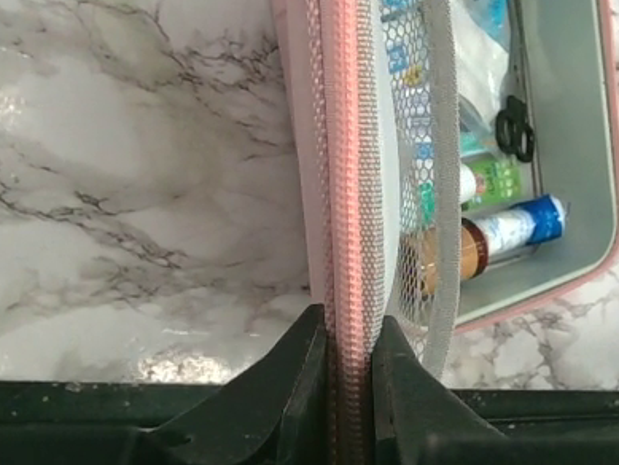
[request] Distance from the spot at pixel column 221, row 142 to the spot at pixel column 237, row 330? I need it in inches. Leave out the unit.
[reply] 4.6
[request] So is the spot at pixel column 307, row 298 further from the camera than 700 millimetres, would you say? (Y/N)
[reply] N
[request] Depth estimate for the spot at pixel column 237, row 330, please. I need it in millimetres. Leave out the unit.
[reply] 401
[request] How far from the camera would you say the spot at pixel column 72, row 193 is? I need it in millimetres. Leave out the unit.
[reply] 354
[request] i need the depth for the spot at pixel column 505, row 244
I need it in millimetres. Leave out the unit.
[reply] 437
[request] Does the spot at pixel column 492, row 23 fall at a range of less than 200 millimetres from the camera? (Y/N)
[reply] N
